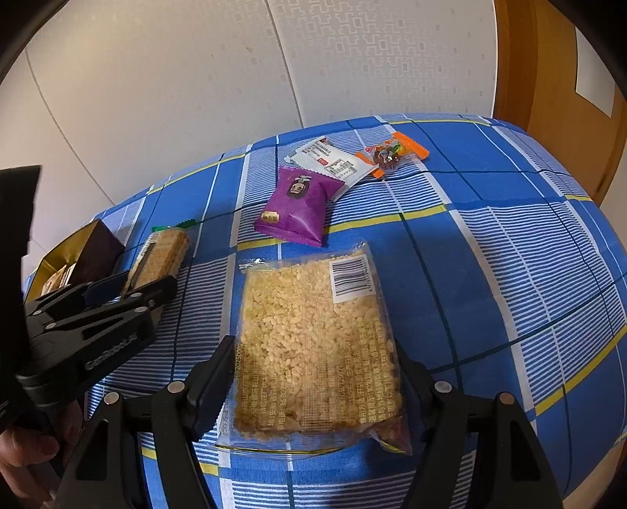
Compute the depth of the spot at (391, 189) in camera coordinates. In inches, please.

7.2 in

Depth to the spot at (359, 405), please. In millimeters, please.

80 mm

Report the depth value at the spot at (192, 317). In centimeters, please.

15.5 cm

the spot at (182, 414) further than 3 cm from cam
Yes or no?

yes

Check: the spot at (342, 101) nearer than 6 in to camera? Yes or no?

no

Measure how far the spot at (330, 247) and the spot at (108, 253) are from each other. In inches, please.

9.7 in

